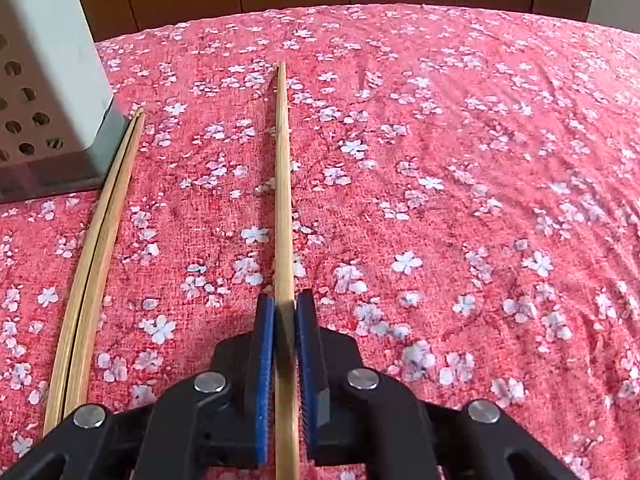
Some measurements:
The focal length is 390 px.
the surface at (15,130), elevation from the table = 43 mm
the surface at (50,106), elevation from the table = 50 mm
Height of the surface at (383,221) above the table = 0 mm
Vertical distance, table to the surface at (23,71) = 72 mm
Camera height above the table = 124 mm
